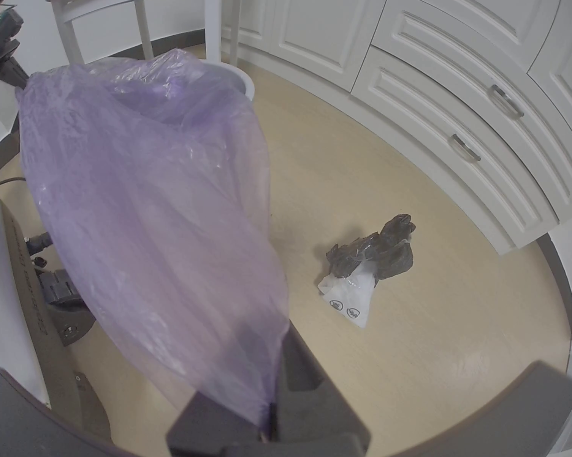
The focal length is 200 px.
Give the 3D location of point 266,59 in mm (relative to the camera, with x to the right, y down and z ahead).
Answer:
(-68, -737, 678)

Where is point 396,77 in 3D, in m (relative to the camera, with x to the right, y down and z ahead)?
(0.339, -0.431, 0.447)

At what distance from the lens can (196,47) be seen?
2.590 feet

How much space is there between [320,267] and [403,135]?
1.732 ft

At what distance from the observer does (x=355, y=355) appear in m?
0.314

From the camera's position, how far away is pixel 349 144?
56.9 cm

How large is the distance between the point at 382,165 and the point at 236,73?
1.633 ft

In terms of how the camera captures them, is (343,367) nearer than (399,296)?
Yes

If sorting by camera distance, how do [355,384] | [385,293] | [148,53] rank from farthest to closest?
1. [148,53]
2. [385,293]
3. [355,384]

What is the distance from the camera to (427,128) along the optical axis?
1.605ft

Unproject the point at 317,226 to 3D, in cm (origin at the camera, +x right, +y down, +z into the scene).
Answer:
(6.6, -0.4, 41.3)

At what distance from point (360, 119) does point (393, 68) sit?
212 millimetres

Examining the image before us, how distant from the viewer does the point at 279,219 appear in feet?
1.316

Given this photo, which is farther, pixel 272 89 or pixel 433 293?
pixel 272 89

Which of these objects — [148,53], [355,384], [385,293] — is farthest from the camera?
[148,53]

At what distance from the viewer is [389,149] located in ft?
1.988

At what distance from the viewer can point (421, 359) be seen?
1.077ft

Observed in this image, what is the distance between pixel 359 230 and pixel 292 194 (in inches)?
6.66

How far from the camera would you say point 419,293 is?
0.393m

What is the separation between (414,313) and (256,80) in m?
0.918

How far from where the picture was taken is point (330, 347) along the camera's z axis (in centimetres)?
31.3

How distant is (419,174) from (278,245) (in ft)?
1.797

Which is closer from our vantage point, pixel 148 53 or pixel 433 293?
pixel 433 293
